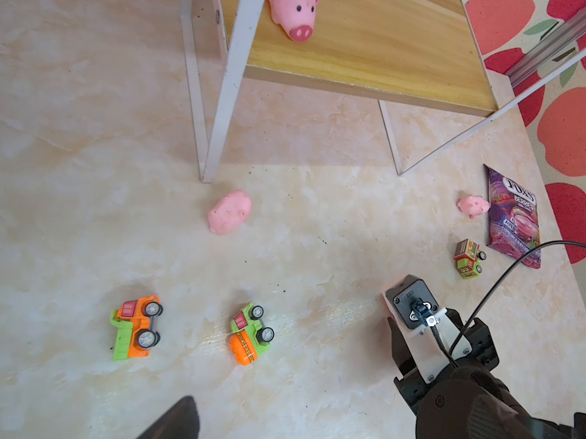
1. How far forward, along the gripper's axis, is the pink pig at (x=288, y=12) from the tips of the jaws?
7.0 inches
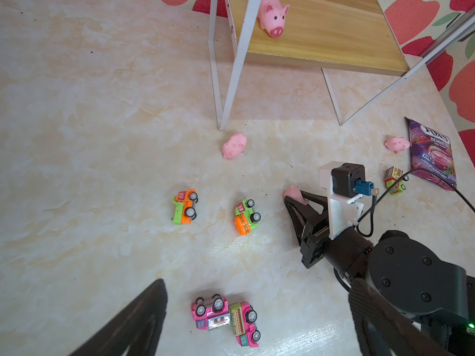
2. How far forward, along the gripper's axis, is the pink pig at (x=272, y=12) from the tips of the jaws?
8.8 inches
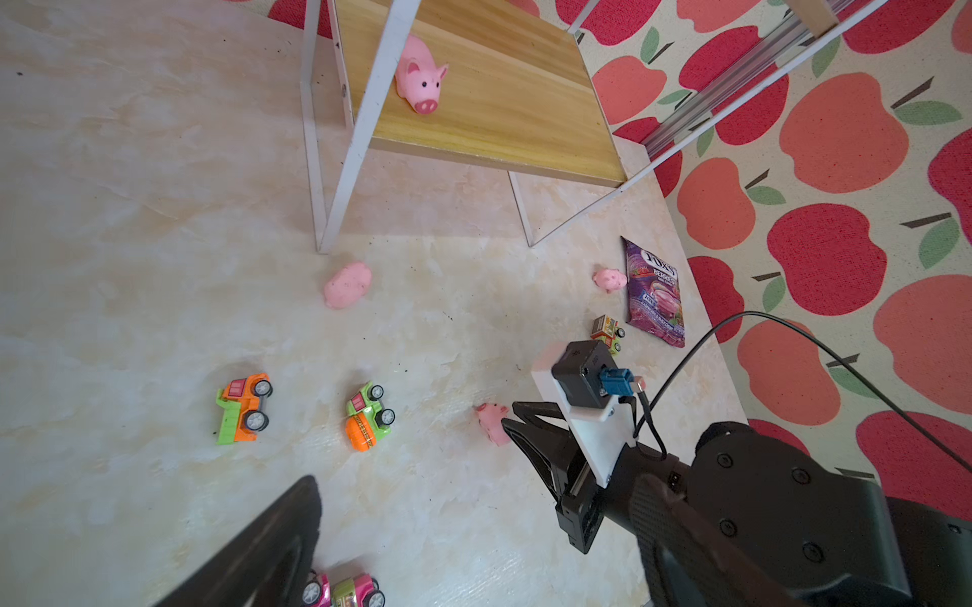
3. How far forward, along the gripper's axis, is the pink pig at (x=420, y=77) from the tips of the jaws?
8.1 inches
